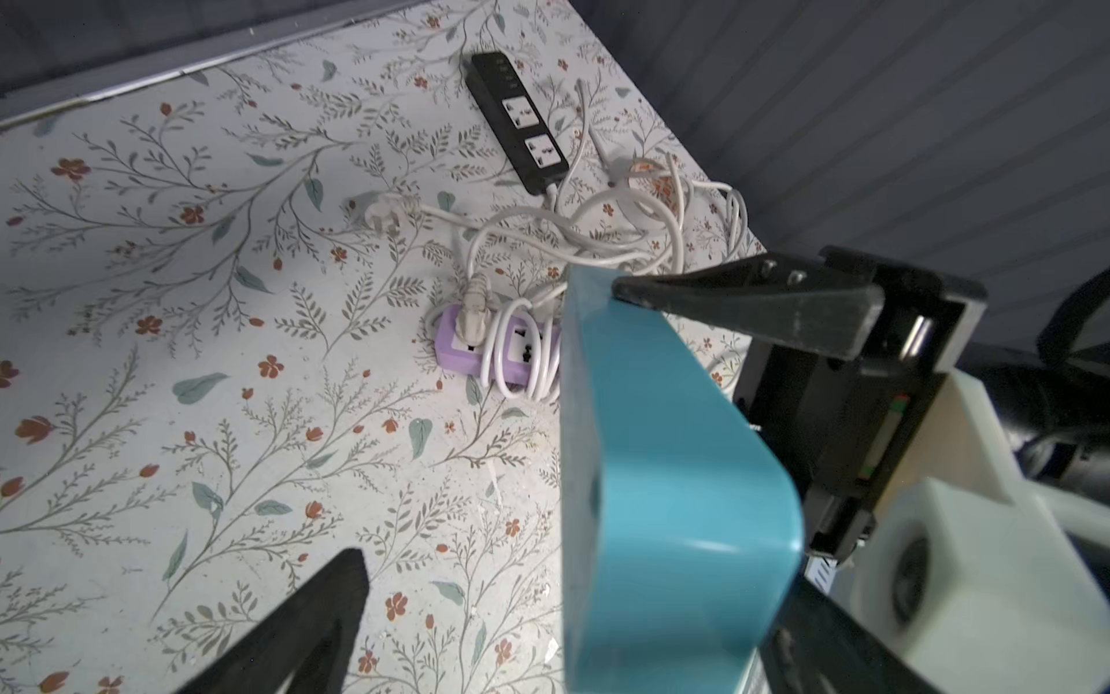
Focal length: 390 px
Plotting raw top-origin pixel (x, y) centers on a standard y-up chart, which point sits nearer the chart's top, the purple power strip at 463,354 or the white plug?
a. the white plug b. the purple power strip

b

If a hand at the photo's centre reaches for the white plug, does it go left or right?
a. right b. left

b

